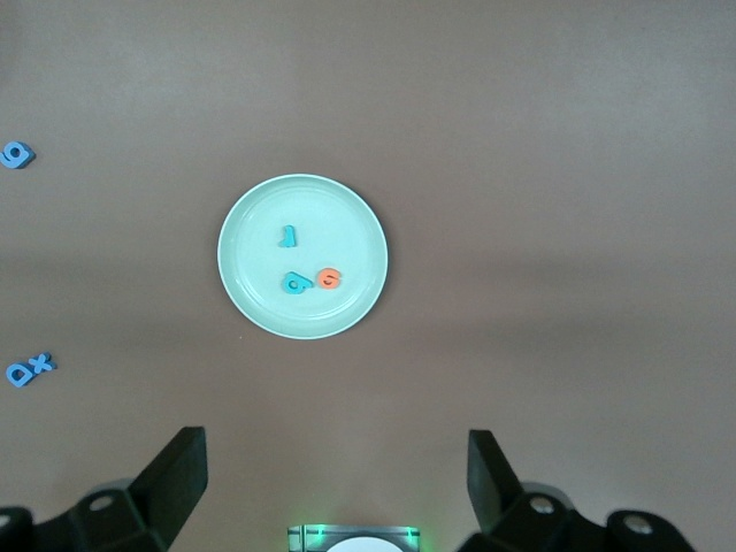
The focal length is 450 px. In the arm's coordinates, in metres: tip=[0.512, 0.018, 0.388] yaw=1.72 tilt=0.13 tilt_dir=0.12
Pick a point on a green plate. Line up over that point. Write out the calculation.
Green plate: at (255, 277)
Spot straight below the gripper: (359, 249)
Offset right in the image ≈ -0.128 m
Offset up in the image ≈ -0.034 m
Image right, in the arm's axes = (cos(yaw), sin(yaw)) = (cos(1.72), sin(1.72)) = (-0.149, 0.989)
Image up, in the arm's axes = (-sin(yaw), cos(yaw)) = (-0.989, -0.149)
Move = offset right * image right + offset up * image up = -0.128 * (-0.149, 0.989) + (-0.034) * (-0.989, -0.149) = (0.053, -0.122) m
Target = tip + move = (0.512, 0.018) + (0.053, -0.122) = (0.565, -0.104) m
Length of the move = sqrt(0.053^2 + (-0.122)^2) = 0.133 m
Lined up already (within 0.02 m)? 0.133 >= 0.02, so no
